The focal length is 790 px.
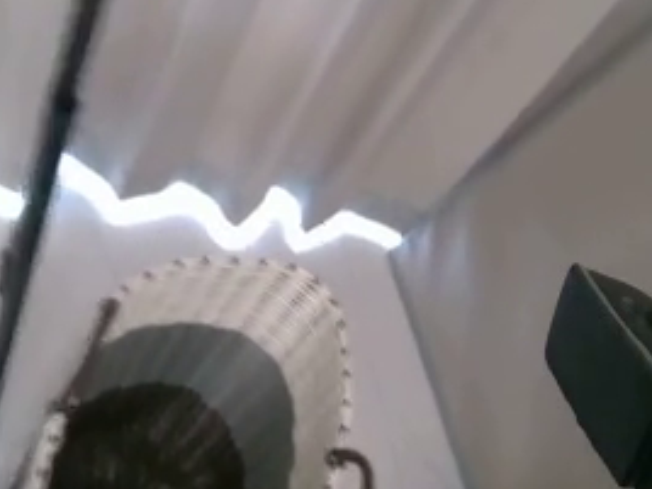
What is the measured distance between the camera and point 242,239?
157.2cm

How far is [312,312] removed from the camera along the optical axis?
3.372ft

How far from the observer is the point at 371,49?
1.33 metres

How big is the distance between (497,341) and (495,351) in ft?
0.06

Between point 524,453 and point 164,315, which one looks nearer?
point 164,315

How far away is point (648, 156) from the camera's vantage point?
133.9 centimetres

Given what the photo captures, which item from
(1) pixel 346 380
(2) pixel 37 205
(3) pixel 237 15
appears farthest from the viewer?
(3) pixel 237 15

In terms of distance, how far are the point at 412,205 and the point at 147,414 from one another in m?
0.78

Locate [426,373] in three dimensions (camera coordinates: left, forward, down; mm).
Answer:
(-197, 1615, 260)

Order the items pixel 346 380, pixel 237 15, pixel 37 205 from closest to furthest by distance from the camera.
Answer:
1. pixel 37 205
2. pixel 346 380
3. pixel 237 15

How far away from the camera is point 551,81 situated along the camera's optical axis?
1.49m

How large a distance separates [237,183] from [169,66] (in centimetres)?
32.6

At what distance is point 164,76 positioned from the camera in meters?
1.28

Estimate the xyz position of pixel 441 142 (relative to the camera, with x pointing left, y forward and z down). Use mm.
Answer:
(-208, 1546, -189)

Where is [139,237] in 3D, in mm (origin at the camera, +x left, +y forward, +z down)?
(352, 1455, -15)

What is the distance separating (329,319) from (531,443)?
0.59 metres

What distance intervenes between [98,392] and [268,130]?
58.9 centimetres

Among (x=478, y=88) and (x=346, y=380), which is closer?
(x=346, y=380)

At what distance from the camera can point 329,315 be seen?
3.313 ft

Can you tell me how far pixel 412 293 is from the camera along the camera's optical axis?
170.8 centimetres

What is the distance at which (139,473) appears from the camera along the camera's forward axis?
118.0 cm

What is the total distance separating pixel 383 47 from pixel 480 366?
615 mm

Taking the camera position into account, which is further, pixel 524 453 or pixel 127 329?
pixel 524 453
